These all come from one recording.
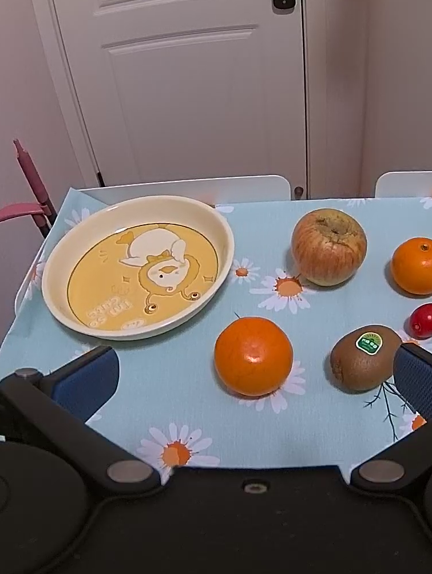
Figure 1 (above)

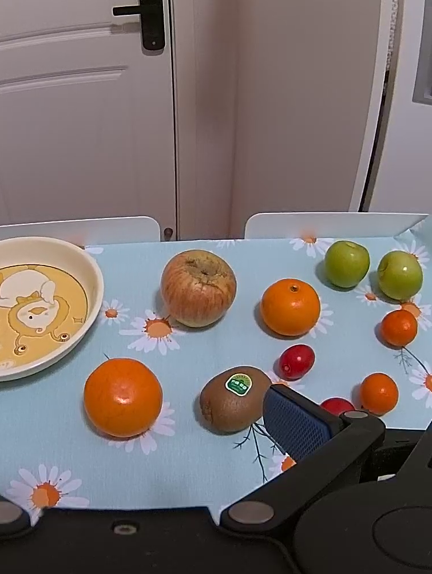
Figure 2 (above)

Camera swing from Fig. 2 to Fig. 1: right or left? Left.
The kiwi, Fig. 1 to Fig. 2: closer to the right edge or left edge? Left edge.
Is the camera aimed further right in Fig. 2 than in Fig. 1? Yes.
